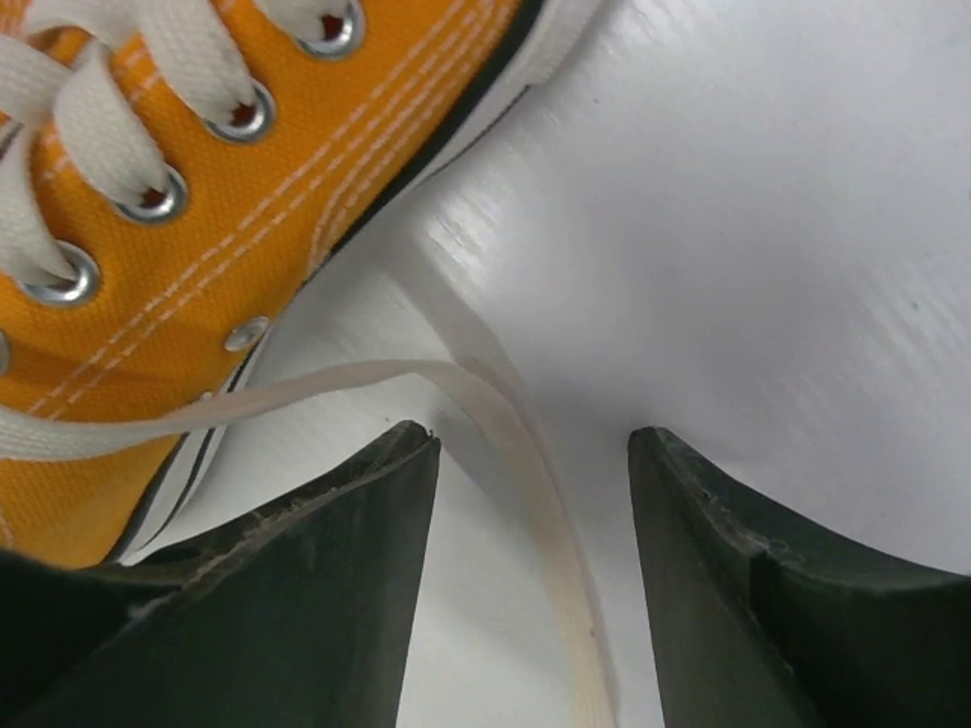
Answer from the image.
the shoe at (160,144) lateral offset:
left: 4.6 centimetres
